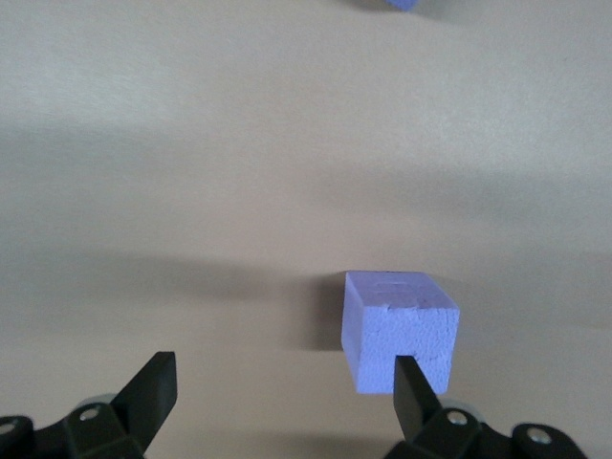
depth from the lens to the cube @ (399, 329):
8.5 inches
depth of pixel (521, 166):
10.1 inches
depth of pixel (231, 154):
9.6 inches
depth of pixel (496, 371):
11.6 inches
